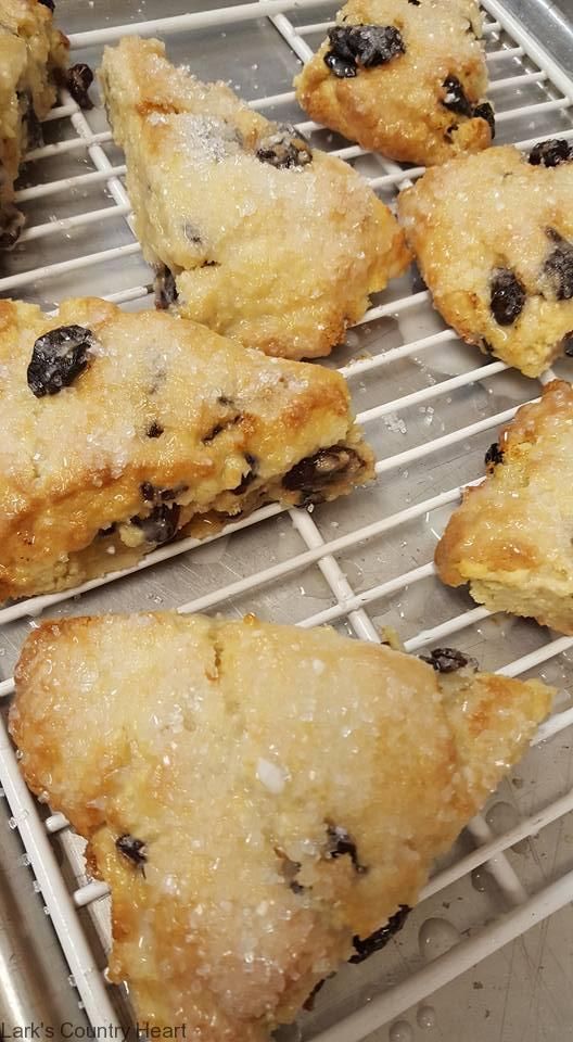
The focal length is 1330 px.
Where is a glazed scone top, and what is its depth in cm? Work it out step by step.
Position in the image: (254, 796)
Edges: (37, 791), (497, 778)
Size in pixels = √((497 − 37)² + (791 − 778)²) = 460 px
True size ≈ 8.6 cm
Distance = focal length × true size / size in pixels = 1330 × 8.6 / 460 = 24.9 cm
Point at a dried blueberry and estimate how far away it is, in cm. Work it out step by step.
Position in the image: (363, 47)
Edges: (325, 55), (403, 39)
Size in pixels = √((403 − 325)² + (55 − 39)²) = 80 px
True size ≈ 2.0 cm
Distance = focal length × true size / size in pixels = 1330 × 2.0 / 80 = 33.2 cm
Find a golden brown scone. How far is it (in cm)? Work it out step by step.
Position in the image: (245, 211)
Edges: (104, 52), (354, 321)
Size in pixels = √((354 − 104)² + (321 − 52)²) = 367 px
True size ≈ 8.5 cm
Distance = focal length × true size / size in pixels = 1330 × 8.5 / 367 = 30.8 cm
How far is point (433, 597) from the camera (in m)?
0.300
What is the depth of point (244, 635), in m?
0.261
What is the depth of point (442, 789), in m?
0.252
